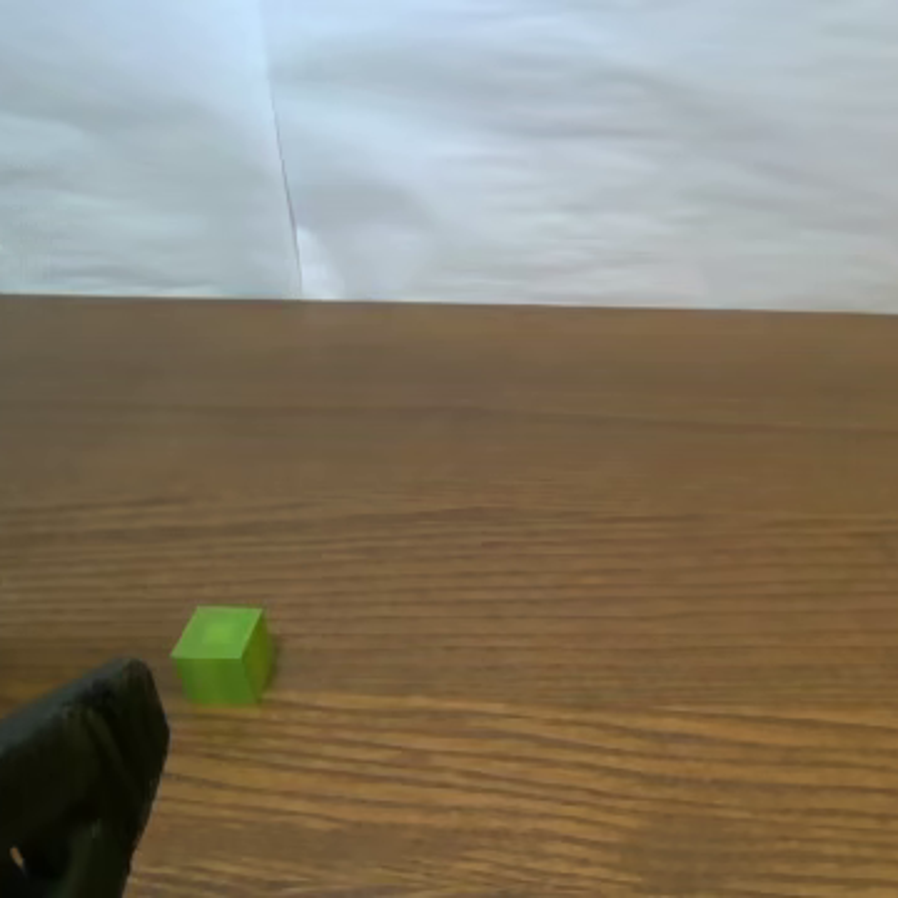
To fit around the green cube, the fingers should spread 36 mm.
